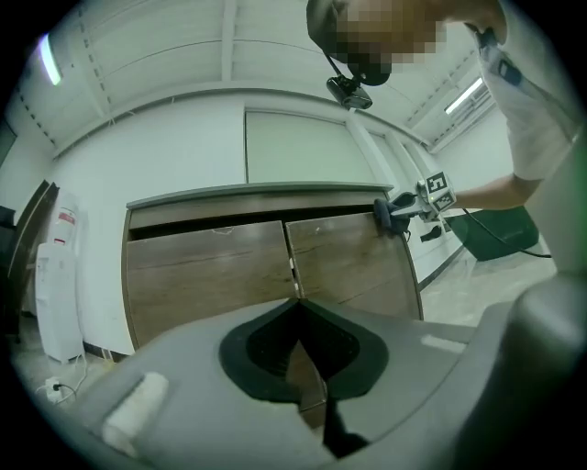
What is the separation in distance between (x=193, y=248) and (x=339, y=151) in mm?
1754

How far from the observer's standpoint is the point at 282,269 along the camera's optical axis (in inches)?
10.21

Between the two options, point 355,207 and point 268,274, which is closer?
point 268,274

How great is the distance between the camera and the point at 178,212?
237 millimetres

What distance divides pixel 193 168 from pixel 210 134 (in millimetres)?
410

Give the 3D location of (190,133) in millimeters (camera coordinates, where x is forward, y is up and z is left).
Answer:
(908, 889, 917)

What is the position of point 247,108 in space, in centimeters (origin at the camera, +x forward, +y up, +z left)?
(131.6, 152.7, 56.0)

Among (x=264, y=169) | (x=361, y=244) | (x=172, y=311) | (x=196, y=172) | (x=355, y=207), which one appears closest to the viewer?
(x=172, y=311)

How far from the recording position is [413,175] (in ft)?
5.591

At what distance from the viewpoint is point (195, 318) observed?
19.4 centimetres

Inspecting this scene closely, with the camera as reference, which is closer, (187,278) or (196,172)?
(187,278)

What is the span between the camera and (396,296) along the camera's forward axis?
0.990 ft

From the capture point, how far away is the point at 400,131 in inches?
77.31

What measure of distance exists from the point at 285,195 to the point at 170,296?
0.312 meters

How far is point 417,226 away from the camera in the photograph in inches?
58.76

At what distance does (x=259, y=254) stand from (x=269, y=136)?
1.477 meters

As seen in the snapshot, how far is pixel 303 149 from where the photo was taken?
1319mm

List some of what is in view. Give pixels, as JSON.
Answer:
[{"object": "white appliance", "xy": [57, 285]}]
